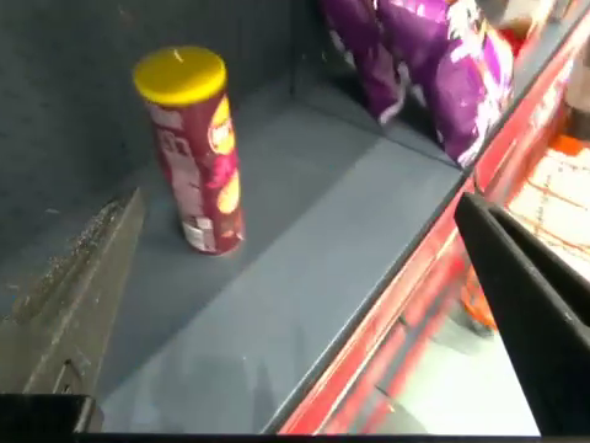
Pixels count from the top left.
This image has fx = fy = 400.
> Check whether the distance from the camera to the spot at pixel (302, 92) is below 500 mm. Yes or no?
no
> Which is the closer of the two, the spot at pixel (400, 254) or the spot at pixel (197, 363)?
the spot at pixel (197, 363)
> Estimate the true distance between the spot at pixel (400, 254) and the spot at pixel (239, 41). Answer in mm.
approximately 300 mm
> checking depth order, the spot at pixel (239, 41) or the spot at pixel (139, 284) nearer the camera?
the spot at pixel (139, 284)
